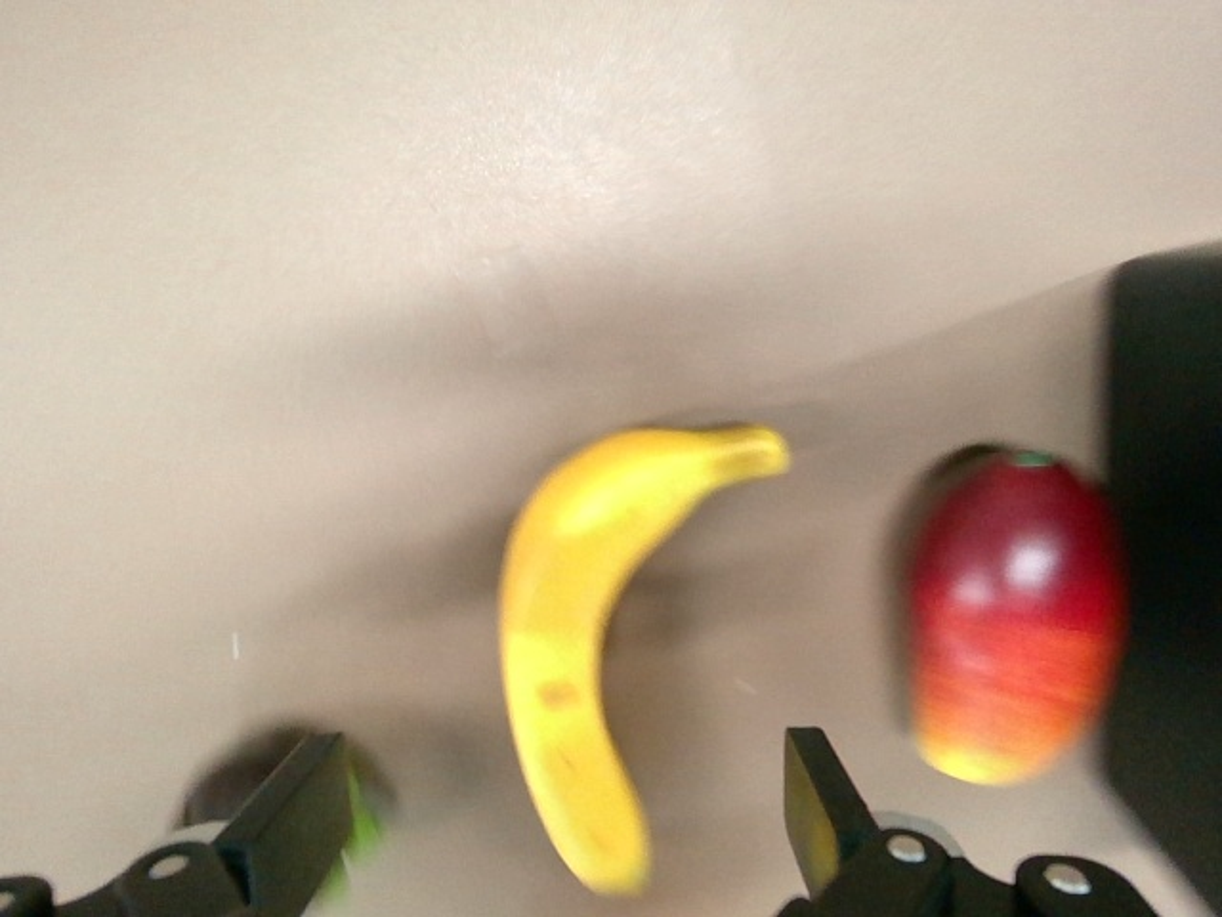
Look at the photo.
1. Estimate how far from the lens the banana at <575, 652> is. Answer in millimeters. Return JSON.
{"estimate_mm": 242}
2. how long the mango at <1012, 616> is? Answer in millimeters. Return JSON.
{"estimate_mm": 114}
